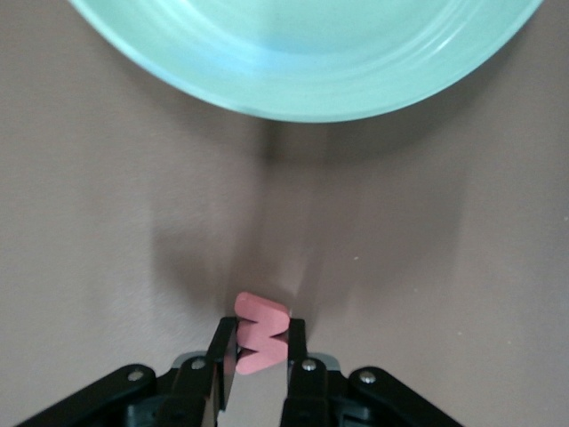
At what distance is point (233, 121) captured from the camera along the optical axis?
0.15 metres

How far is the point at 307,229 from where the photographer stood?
157mm

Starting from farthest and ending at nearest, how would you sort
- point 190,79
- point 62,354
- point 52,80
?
point 62,354 > point 52,80 > point 190,79

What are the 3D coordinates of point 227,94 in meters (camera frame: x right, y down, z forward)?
(-0.021, -0.042, 0.120)

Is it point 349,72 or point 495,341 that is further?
point 495,341

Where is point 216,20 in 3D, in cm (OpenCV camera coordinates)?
(-2.7, -7.5, 13.2)

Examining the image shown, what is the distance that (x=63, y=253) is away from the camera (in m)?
0.15

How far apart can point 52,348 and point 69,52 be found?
0.429 feet

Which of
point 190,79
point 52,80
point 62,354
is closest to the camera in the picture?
point 190,79

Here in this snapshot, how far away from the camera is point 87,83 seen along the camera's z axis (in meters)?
0.14

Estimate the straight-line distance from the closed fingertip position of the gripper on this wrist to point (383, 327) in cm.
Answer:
5.8

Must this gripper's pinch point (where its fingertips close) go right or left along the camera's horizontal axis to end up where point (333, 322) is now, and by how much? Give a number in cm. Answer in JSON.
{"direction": "right", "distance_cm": 3.3}

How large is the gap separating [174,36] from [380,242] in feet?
0.40

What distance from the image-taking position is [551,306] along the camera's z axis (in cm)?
17.2

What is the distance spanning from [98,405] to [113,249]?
0.235 feet

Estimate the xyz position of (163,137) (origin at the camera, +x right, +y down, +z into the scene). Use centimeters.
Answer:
(-5.2, -3.3, 14.6)

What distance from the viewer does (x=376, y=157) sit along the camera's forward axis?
6.03 inches

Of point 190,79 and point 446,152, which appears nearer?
point 190,79

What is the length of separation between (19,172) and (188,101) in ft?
0.26

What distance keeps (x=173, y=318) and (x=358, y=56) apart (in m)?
0.14

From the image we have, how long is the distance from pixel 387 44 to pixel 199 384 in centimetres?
14.3

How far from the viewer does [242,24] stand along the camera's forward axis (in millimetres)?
134

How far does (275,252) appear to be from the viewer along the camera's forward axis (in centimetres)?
15.8

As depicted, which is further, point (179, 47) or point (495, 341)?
point (495, 341)

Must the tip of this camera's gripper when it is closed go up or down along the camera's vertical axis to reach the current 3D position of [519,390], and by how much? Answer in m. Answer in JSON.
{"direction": "down", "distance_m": 0.033}

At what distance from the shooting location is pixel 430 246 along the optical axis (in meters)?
0.16

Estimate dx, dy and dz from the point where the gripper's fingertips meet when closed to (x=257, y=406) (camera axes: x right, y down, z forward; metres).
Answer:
(-0.004, 0.035, 0.006)
